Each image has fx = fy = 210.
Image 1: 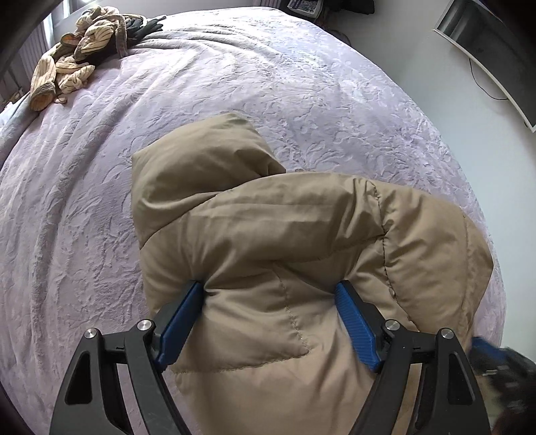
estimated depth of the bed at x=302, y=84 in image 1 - 12 inches
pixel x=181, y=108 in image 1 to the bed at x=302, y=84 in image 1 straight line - 8 inches
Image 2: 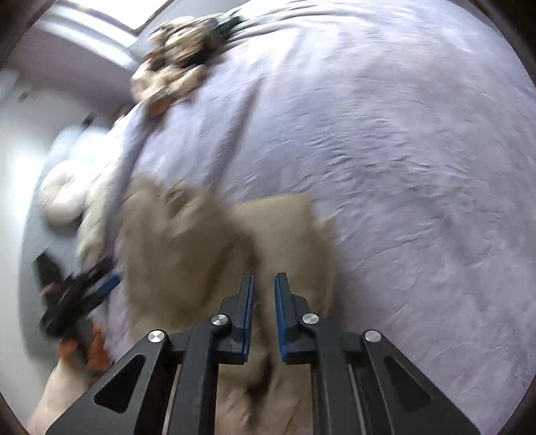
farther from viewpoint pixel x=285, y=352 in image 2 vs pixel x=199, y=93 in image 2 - pixel x=199, y=93 in image 2
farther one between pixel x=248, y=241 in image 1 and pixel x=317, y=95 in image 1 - pixel x=317, y=95 in image 1
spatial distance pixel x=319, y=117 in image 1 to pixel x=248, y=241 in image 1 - 10 inches
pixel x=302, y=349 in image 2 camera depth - 3 inches
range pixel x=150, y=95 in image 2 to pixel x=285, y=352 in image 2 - 35 inches
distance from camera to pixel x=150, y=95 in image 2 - 23 inches
